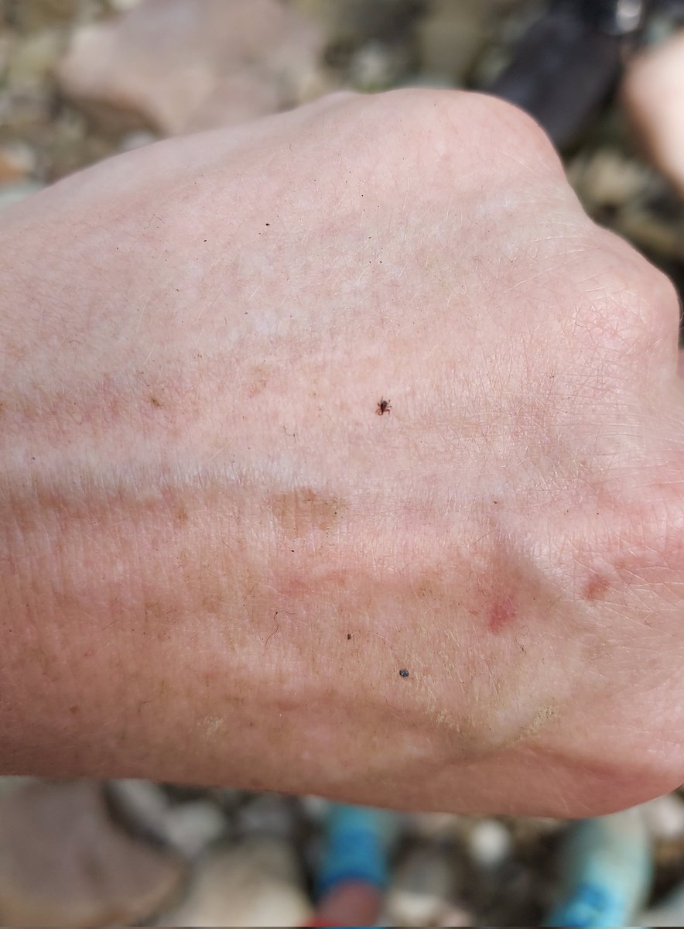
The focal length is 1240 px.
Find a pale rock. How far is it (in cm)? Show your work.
Position in the image: (167, 817)
Endpoints: (108, 790), (224, 836)
Size in the image = sqrt((224 - 108)^2 + (836 - 790)^2) = 125 px
Physical size: about 5.0 cm
Distance from the camera = focal length * physical size / size in the image = 1240 * 5.0 / 125 = 49.6 cm
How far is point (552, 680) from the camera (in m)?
0.327
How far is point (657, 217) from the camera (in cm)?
60.8
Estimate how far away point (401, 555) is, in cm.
32.7
